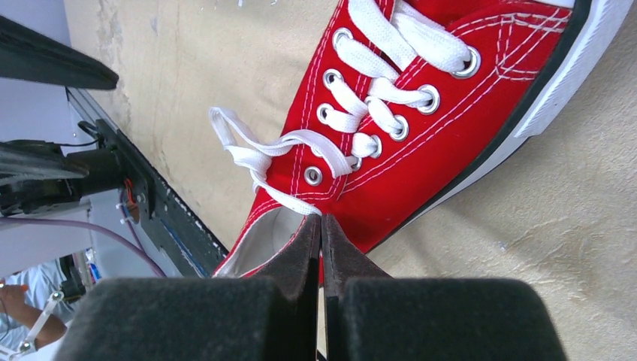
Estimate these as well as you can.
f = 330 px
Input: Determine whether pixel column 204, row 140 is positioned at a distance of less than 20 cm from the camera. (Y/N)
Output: N
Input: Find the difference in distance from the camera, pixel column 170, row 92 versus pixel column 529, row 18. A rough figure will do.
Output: roughly 25 cm
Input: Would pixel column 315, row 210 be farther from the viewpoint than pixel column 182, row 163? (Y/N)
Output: N
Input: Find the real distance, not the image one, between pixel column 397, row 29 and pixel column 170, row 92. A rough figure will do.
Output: roughly 29 cm
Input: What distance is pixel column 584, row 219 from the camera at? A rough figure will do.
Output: roughly 12 cm
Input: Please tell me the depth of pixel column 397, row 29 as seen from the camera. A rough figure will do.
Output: roughly 11 cm
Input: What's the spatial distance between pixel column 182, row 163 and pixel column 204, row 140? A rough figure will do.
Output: roughly 7 cm
